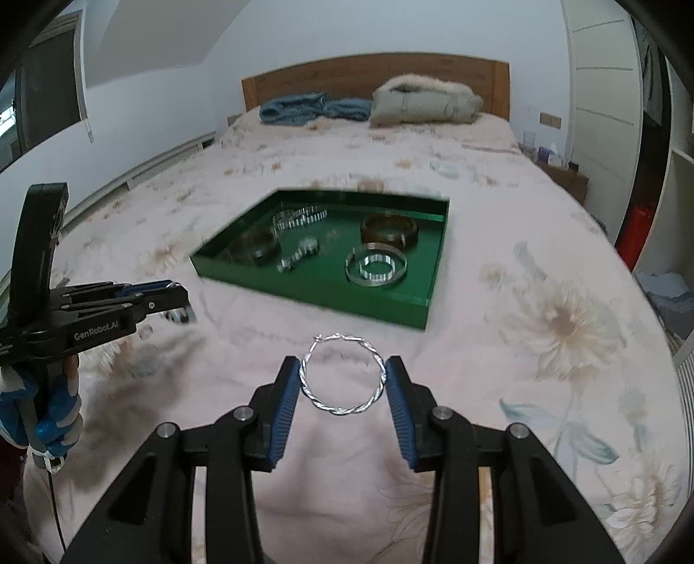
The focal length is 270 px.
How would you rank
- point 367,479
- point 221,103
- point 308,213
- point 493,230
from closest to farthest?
point 367,479, point 493,230, point 308,213, point 221,103

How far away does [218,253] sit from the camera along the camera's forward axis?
0.355 metres

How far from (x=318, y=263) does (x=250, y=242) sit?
0.122 m

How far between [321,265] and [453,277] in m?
0.149

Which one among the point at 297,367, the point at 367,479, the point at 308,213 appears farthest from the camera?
the point at 308,213

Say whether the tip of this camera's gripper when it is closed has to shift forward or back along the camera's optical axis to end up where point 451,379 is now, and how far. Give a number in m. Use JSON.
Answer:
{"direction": "forward", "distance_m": 0.053}

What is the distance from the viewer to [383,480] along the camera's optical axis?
0.134 m

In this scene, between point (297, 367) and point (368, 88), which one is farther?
point (368, 88)

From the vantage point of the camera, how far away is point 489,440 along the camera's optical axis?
2.60 inches

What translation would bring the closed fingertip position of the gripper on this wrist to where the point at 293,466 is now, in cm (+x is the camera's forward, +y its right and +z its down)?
(2.0, -3.5, 8.0)

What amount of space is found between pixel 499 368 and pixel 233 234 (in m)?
0.382

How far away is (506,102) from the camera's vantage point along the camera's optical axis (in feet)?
3.514

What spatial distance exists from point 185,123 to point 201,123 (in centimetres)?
17.6

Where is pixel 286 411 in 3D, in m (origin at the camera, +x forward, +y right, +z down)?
(0.088, -0.020, 0.043)

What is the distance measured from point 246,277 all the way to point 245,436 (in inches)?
9.18

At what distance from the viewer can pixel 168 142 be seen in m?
1.477

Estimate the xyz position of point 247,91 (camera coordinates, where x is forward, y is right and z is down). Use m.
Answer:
(1.522, -0.736, -1.549)

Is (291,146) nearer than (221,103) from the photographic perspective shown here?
Yes

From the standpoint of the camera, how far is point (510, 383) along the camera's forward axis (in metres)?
0.167

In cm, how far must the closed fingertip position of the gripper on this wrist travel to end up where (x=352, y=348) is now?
8.7

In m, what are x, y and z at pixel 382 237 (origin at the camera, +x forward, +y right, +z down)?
(0.320, 0.048, -0.068)

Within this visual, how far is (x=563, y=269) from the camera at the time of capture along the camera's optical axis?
0.249 meters

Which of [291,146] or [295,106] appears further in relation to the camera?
[295,106]

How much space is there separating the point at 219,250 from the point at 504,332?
37.0cm

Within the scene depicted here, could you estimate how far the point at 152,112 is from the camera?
48.40 inches

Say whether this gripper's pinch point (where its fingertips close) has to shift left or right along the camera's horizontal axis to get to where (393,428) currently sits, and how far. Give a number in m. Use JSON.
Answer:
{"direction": "right", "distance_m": 0.033}

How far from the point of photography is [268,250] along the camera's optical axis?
1.080 ft
